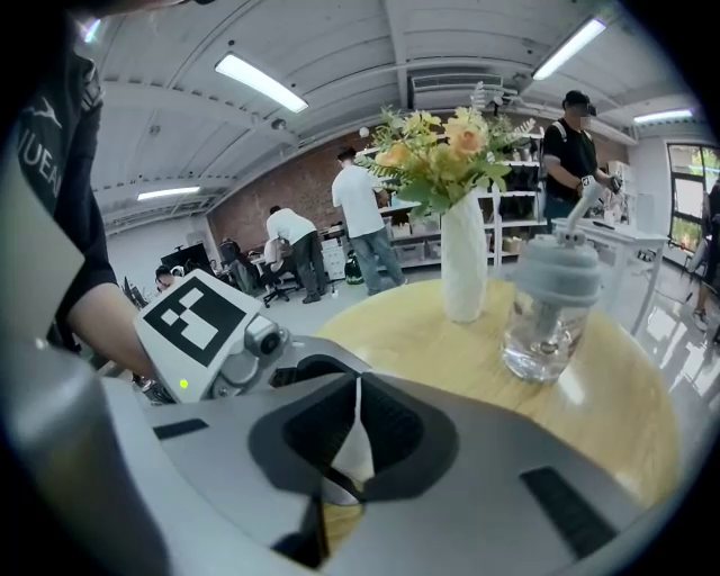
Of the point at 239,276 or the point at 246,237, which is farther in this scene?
the point at 246,237

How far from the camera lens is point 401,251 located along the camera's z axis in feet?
7.926

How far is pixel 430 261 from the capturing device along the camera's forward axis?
7.946 ft

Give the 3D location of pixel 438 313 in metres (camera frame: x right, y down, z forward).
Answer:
(0.144, 0.046, 0.308)

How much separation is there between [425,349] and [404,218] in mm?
2526

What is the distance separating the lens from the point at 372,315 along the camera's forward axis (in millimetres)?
356

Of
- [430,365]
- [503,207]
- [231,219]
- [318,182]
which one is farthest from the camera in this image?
[231,219]

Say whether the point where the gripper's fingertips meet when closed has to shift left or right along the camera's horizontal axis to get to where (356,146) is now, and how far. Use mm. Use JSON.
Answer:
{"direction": "left", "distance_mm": 124}

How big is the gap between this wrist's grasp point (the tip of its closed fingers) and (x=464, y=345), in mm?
197

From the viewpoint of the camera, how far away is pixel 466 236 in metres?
0.204

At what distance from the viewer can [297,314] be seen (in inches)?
92.94

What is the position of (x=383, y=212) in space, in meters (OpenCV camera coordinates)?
(0.292, -1.151, 2.370)

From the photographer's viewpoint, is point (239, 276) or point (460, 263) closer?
point (460, 263)

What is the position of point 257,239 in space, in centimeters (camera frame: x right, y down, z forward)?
(-265.3, -125.6, 371.4)

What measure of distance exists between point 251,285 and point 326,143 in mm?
3196

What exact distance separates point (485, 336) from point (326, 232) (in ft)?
9.892

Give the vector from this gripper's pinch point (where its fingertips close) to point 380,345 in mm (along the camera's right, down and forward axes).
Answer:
(36, 41, 164)

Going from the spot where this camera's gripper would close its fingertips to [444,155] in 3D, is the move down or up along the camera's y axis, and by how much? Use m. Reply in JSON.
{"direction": "up", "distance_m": 0.208}

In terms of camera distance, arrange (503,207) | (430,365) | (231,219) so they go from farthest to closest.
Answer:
1. (231,219)
2. (503,207)
3. (430,365)

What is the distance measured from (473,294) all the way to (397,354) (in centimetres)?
15.0

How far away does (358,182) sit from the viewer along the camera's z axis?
1.518 m

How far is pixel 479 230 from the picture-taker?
0.200 meters

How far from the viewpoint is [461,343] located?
0.227 m

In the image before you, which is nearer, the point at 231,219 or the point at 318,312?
the point at 318,312

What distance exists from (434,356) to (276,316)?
266.9 cm

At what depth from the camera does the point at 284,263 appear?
2704 millimetres

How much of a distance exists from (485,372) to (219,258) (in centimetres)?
604.0
